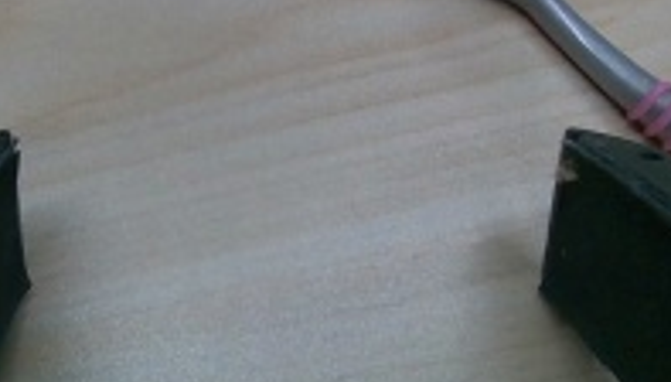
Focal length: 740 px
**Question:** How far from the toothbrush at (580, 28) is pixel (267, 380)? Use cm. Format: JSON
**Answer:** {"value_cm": 7.8}

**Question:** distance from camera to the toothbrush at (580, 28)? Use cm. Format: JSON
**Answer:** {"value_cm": 13.1}

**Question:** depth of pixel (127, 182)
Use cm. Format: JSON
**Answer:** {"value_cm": 11.1}

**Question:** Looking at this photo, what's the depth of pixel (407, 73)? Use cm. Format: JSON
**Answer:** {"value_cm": 12.6}

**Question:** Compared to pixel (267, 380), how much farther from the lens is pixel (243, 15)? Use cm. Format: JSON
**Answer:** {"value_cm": 2.4}

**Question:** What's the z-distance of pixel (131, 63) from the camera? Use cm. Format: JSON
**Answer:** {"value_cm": 11.9}

